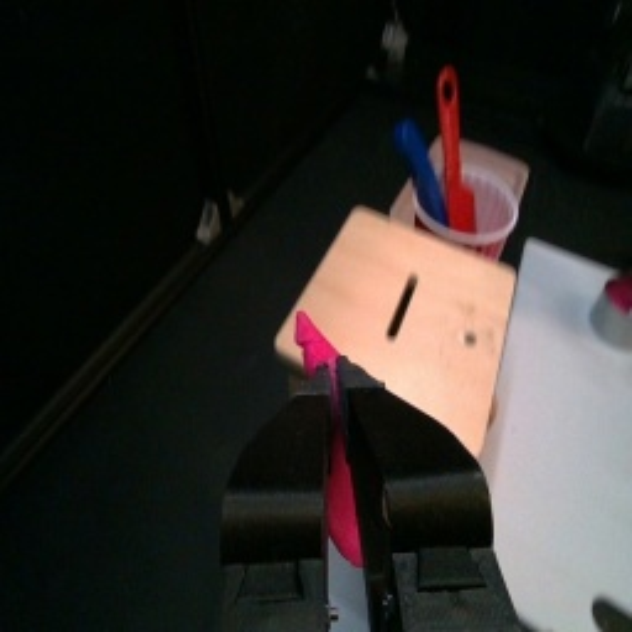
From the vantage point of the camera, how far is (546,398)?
37.8 cm

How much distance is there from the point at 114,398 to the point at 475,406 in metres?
0.332

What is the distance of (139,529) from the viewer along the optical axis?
315 mm

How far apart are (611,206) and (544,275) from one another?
18.4cm

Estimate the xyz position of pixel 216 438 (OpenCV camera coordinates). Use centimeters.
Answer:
(-9.6, 8.2, 35.9)

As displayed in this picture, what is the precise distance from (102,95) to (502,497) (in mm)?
438

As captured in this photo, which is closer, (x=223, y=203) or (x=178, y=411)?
(x=178, y=411)

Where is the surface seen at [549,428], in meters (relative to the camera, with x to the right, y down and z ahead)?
(0.218, 0.076, 0.361)

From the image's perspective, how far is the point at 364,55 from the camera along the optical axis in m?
0.717

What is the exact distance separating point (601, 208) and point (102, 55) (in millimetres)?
632

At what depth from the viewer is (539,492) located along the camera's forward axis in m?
0.329

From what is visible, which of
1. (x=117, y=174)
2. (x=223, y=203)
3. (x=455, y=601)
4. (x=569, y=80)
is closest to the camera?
(x=455, y=601)

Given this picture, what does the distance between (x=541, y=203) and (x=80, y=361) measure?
0.608 m

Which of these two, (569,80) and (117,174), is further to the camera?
(569,80)

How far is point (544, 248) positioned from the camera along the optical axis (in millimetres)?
498

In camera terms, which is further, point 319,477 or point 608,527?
point 608,527

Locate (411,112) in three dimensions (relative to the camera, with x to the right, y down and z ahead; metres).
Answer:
(0.168, -0.285, 0.697)

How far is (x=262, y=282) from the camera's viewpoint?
46.7 centimetres

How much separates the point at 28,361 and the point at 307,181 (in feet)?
1.269

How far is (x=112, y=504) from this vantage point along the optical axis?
0.326 m

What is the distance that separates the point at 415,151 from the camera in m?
0.335

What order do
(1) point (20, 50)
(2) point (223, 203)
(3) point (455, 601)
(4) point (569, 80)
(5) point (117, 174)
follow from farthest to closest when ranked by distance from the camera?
(4) point (569, 80) > (2) point (223, 203) > (5) point (117, 174) > (1) point (20, 50) > (3) point (455, 601)

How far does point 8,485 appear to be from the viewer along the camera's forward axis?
0.332m
